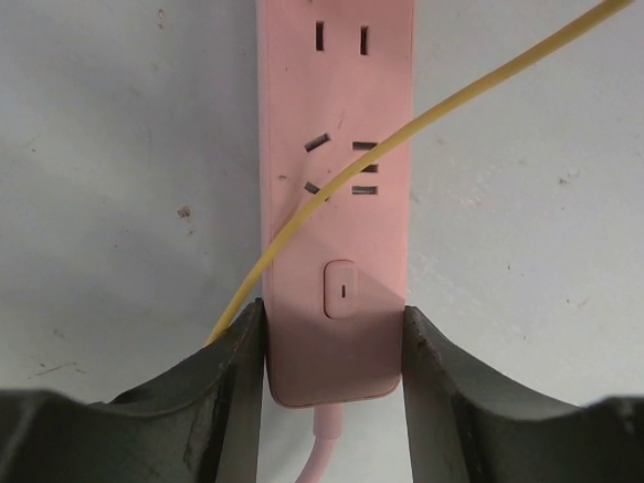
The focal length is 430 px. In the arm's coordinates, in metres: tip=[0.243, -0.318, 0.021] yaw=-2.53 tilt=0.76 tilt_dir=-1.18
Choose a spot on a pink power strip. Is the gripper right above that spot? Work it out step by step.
Pink power strip: at (335, 58)
Spot straight below the gripper: (335, 320)
Offset right in the image ≈ -0.002 m
Offset up in the image ≈ 0.081 m
Image right, in the arm's axes = (cos(yaw), sin(yaw)) = (cos(-2.53), sin(-2.53)) = (-0.819, -0.574)
Image up, in the arm's axes = (-sin(yaw), cos(yaw)) = (0.574, -0.819)
Move = offset right × image right + offset up × image up = -0.002 × (-0.819, -0.574) + 0.081 × (0.574, -0.819) = (0.048, -0.065) m
Target = tip + move = (0.243, -0.318) + (0.048, -0.065) = (0.291, -0.383) m
Distance to move = √(0.048² + (-0.065)²) = 0.081 m
Lined up (within 0.02 m)? 0.081 ≥ 0.02, so no
